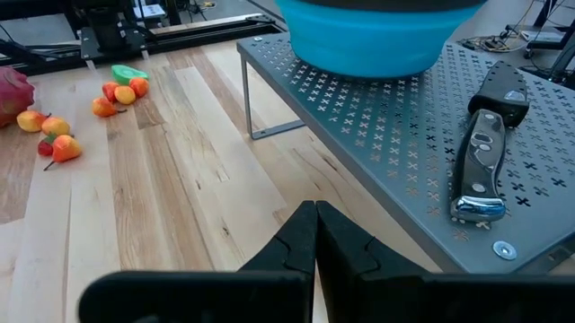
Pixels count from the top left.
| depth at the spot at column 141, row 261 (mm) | 276 |
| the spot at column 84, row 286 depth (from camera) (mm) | 257 |
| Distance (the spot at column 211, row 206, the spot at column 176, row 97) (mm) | 269 |
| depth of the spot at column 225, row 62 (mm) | 618 |
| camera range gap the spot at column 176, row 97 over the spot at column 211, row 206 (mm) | 182 |
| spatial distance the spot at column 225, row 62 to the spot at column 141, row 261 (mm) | 461 |
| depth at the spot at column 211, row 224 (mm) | 309 |
